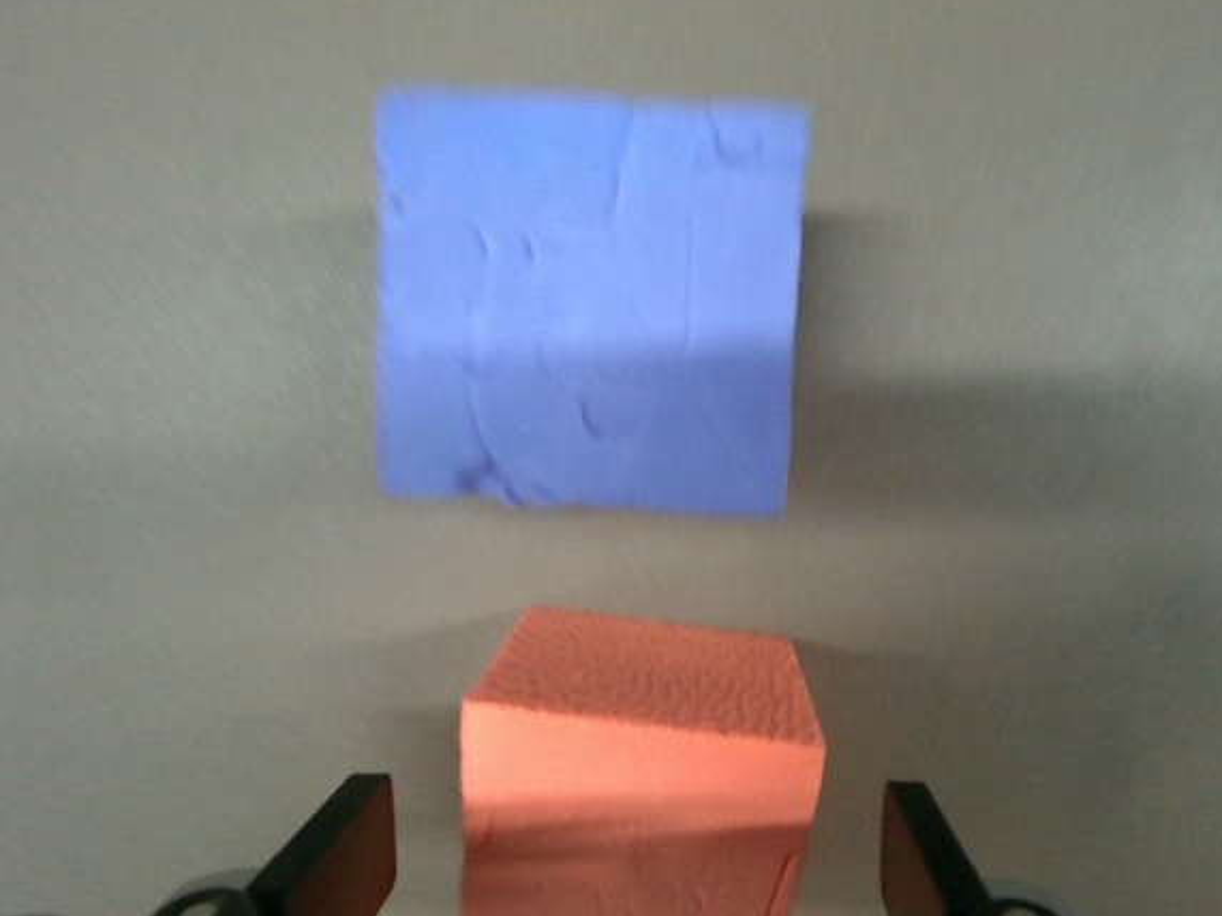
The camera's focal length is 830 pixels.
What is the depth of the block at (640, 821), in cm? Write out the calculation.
Real size ≈ 5.5 cm
Endpoints: (462, 811), (808, 831)
Size in the image = √((808 − 462)² + (831 − 811)²) = 347 px
Depth = focal length × real size / size in the image = 830 × 5.5 / 347 = 13.2 cm
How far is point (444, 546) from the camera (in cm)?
18.6
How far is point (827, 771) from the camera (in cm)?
19.3
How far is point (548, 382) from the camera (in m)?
0.123
